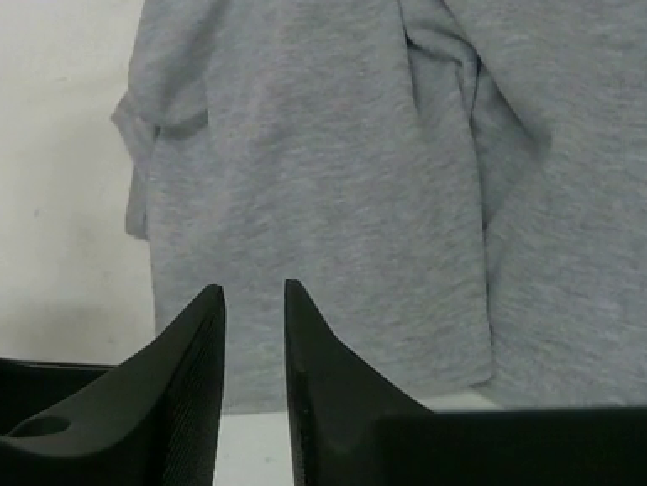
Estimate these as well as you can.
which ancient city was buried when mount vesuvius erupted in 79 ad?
pompeii was buried by the eruption, along with nearby towns like herculaneum.
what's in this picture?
a grey piece of clothing or fabric lies on a pale surface, with the dark jaws of a gripper in front of it.
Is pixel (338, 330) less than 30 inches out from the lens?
Yes.
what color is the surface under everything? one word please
white
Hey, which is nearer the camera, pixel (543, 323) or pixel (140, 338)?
pixel (543, 323)
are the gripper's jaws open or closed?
they're open, with a gap between the two tips.
